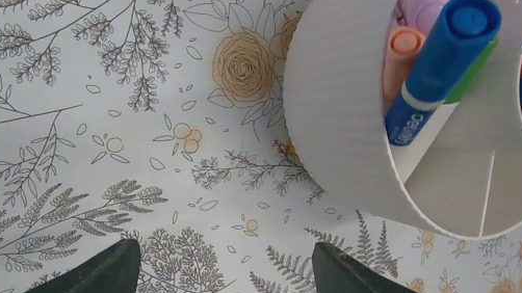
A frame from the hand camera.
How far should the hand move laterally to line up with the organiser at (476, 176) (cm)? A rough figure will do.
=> 12 cm to the right
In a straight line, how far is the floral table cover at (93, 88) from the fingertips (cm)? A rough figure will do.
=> 11 cm
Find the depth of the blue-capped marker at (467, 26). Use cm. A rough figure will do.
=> 12 cm
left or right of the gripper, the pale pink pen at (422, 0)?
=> right
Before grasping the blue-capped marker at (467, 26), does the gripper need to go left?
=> nope
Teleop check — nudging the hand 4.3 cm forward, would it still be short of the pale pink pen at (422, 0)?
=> yep
